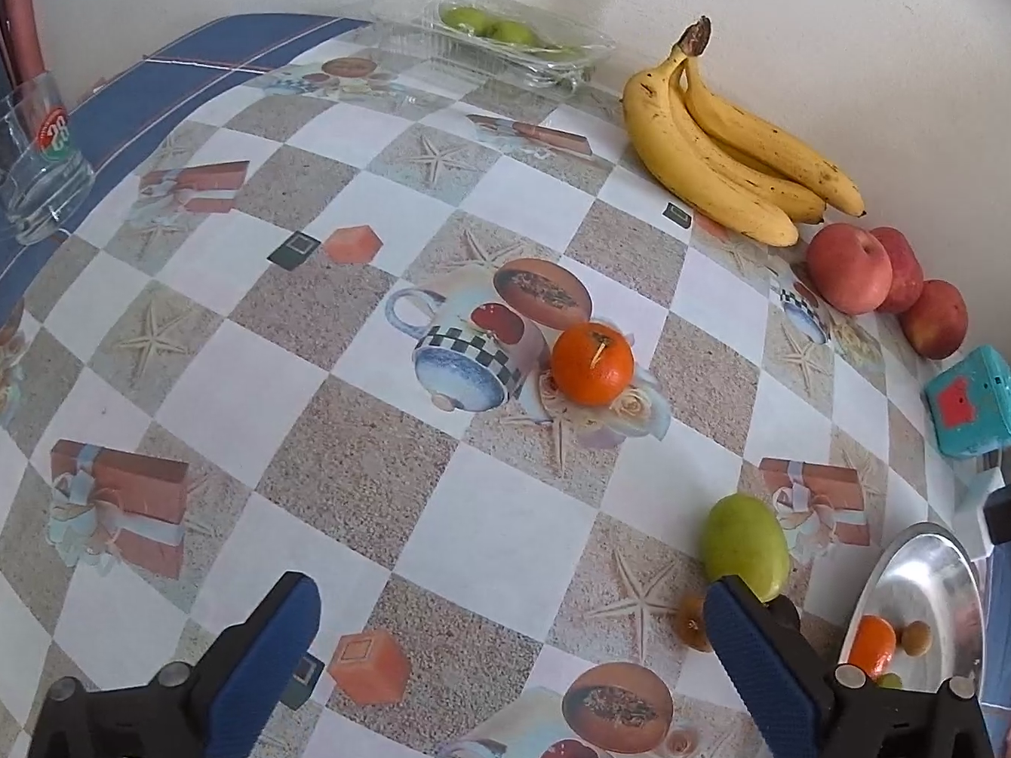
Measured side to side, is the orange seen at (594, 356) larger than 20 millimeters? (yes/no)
yes

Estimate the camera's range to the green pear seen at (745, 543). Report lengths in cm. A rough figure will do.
approximately 17 centimeters

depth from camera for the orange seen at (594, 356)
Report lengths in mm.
approximately 187 millimeters

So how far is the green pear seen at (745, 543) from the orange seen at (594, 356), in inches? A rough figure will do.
approximately 4 inches

